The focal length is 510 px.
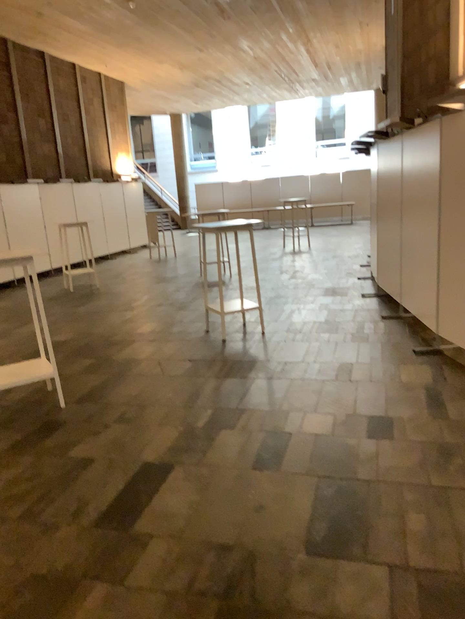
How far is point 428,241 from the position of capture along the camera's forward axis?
455 centimetres

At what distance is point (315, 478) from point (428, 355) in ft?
7.18

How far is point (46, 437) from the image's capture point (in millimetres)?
3469

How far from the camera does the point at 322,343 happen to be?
16.2 ft

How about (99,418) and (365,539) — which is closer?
(365,539)

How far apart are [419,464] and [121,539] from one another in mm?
1596

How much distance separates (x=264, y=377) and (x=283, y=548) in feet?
6.94

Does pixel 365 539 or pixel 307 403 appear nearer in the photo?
pixel 365 539

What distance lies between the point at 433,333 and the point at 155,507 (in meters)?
3.09

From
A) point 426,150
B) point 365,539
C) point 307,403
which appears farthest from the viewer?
point 426,150

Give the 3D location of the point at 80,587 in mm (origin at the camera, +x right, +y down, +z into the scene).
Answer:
(-608, 1146, 2068)

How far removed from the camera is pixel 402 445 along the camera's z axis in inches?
118

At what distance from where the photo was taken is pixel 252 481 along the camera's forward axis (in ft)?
8.99

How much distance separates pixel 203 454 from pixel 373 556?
1217mm

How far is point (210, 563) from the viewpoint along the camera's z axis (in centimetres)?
214

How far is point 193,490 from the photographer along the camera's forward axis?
269cm

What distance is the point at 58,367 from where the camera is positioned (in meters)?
4.77

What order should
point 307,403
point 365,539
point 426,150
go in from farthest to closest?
point 426,150 > point 307,403 > point 365,539

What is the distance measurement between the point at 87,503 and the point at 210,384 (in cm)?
168

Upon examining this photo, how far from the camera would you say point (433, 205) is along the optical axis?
4.38 metres

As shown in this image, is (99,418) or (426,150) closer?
(99,418)

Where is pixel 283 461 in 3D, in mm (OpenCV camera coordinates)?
(294, 903, 2916)

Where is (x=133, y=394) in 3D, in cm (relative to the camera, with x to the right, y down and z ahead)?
(-78, 73, 411)
